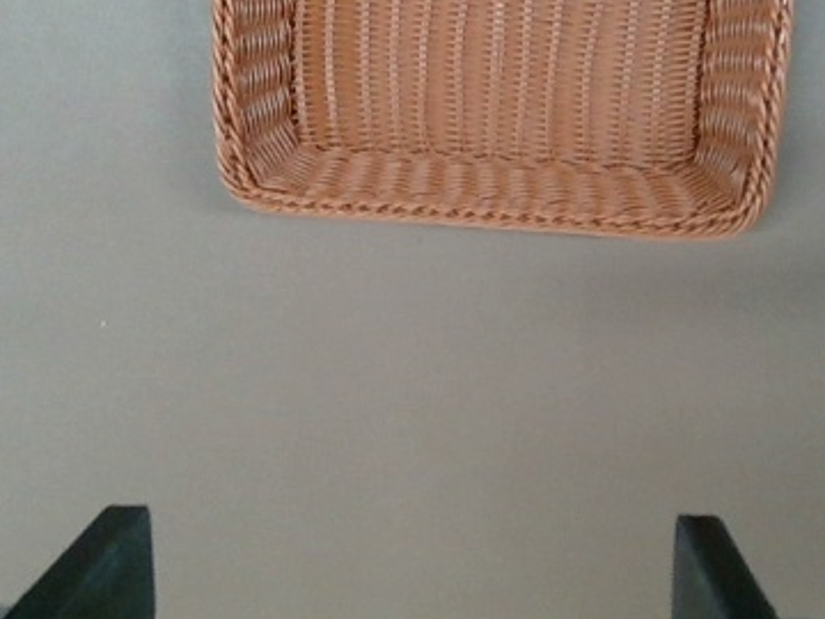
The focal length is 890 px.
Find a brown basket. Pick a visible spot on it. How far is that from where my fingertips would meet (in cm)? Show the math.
Where the fingertips would meet: at (414, 563), depth ≈ 16.4 cm
Brown basket: at (496, 17), depth ≈ 58.7 cm
Forward = object depth − fingertip depth = 58.7 − 16.4 = 42.3 cm
Right of the fingertips ≈ 2.8 cm
Down from the fingertips ≈ -20.1 cm
Total distance = √(forward² + right² + down²) = √(42.3² + 2.8² + (-20.1)²) = 46.9 cm
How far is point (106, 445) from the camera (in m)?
0.656
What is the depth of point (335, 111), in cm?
60.3
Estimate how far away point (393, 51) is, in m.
0.593
